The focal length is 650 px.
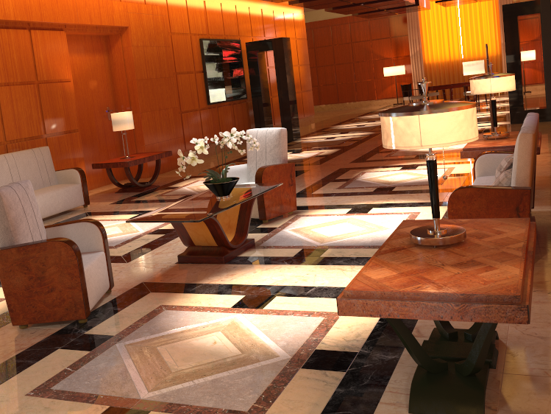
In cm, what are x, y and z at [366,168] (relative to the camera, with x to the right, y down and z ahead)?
(140, -60, 1003)

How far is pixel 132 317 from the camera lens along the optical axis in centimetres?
450

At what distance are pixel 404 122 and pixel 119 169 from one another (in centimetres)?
952

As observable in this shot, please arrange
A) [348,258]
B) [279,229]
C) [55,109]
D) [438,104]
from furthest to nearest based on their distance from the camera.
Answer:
[55,109] > [279,229] > [348,258] > [438,104]

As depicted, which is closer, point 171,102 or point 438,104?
point 438,104

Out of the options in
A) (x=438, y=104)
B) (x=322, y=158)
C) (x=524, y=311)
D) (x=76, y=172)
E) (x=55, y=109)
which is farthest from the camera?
(x=322, y=158)

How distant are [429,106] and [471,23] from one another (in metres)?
23.3

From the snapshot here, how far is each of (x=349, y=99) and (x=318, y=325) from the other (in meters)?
23.6

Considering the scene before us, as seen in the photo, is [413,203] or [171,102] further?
[171,102]

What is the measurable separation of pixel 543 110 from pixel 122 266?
10.7 meters

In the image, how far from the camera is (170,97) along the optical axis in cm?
1254

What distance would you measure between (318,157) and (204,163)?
251 centimetres

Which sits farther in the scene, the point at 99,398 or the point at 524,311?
the point at 99,398

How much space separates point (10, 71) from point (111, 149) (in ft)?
9.64

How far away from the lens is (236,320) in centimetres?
422

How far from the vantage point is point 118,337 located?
13.6 feet

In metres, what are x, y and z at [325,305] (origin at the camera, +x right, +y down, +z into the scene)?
(0.32, 0.64, 4.32)

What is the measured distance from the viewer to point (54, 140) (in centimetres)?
976

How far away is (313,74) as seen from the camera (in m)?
27.2

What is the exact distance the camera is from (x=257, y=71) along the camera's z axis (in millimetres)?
15761

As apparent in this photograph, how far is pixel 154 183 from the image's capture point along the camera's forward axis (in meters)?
11.0

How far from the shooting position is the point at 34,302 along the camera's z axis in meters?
4.40

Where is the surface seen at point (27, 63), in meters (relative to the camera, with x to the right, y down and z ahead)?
(-3.61, -2.07, 9.24)
